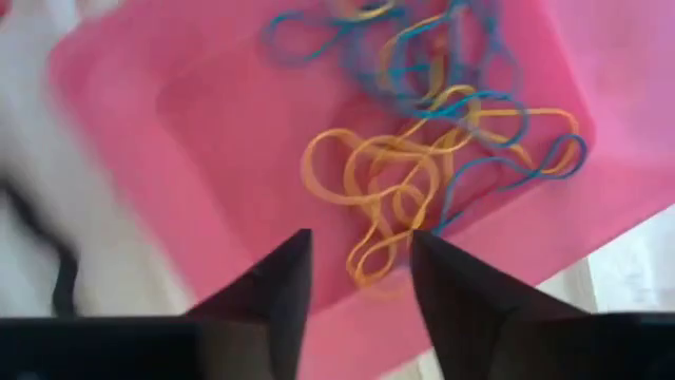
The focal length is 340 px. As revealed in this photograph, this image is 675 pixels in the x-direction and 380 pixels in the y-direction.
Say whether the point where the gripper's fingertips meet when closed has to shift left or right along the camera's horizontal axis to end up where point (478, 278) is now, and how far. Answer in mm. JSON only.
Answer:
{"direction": "right", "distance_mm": 20}

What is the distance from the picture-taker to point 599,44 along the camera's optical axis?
21.4 centimetres

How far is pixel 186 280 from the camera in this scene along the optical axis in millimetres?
208

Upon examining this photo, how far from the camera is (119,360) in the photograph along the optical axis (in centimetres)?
3.4

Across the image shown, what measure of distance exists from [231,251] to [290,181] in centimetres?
5.6

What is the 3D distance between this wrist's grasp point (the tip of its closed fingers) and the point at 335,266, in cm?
11.0

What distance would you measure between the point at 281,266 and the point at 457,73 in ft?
0.583

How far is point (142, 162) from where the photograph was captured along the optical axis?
196 millimetres

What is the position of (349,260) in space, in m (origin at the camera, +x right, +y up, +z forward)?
(0.009, -0.044, 0.212)

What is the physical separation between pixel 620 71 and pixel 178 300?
31.4cm

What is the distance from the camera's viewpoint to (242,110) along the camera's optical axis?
199mm

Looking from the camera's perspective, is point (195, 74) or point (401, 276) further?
point (401, 276)

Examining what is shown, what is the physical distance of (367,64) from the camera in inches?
7.91

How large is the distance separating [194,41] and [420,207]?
0.533 feet

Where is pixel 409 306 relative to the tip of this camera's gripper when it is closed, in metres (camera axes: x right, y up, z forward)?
(0.030, -0.046, 0.079)

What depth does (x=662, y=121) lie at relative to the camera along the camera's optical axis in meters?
0.225

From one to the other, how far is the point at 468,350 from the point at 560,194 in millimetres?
185

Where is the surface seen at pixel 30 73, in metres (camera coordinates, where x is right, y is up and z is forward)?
(-0.167, 0.063, 0.186)

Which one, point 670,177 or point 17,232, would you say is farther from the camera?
point 17,232

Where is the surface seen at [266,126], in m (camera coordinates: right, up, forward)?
(-0.041, 0.037, 0.201)

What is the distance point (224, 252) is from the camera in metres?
0.207

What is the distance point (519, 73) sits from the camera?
0.211 meters

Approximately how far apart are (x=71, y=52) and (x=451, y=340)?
9.11 inches

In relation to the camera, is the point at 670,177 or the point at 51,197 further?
the point at 51,197

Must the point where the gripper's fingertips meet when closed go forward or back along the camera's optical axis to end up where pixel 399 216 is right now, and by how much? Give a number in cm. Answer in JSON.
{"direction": "forward", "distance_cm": 10.1}
